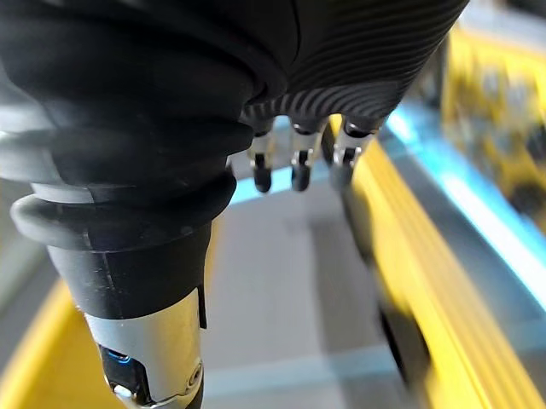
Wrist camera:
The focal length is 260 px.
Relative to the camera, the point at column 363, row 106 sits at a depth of 4in.
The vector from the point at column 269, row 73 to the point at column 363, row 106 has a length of 2in.
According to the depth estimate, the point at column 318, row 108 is 4in from the camera.
